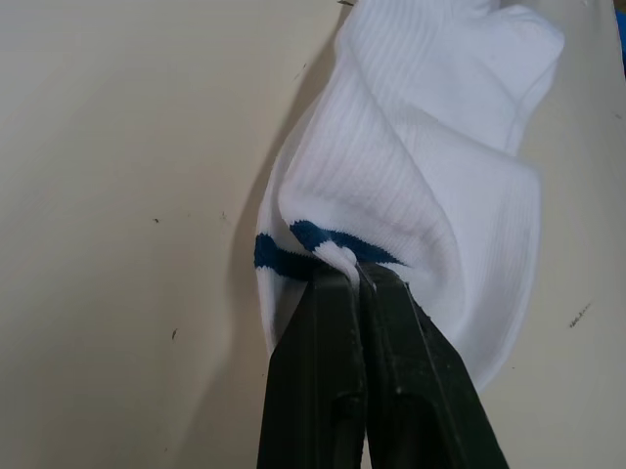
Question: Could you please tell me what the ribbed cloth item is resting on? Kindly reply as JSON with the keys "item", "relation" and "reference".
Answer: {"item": "ribbed cloth item", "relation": "on", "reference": "flat surface"}

Question: Point 572,319 further away than point 220,280? True or false?
Answer: true

Question: Which of the two, point 478,139 or the white socks at 440,166, is further from the camera?
Answer: Point 478,139 sits farther back.

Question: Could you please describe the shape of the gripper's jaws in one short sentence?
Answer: The gripper's jaws are long and narrow, tapering towards their tips.

Question: What's the range from the camera to point 191,210?
Answer: Approximately 11.5 cm.

Question: Pick the farther one: point 111,447 or point 508,120.
Answer: I think point 508,120.

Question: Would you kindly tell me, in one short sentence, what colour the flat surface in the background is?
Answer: The flat surface is a cream or pale beige colour.

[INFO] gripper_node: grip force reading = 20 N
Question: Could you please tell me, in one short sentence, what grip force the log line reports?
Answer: The log line reports a grip force of 20 N.

